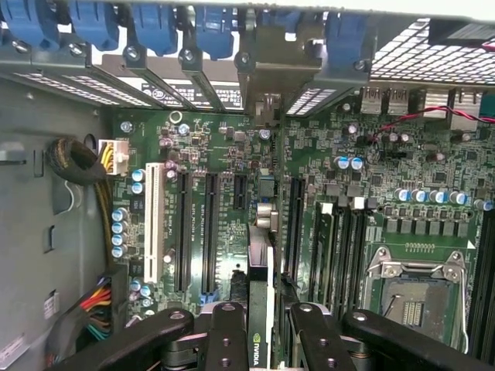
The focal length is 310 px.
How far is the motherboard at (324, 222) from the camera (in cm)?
23.0
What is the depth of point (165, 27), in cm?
9.4
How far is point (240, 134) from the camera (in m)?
0.217
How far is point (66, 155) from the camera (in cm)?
15.9
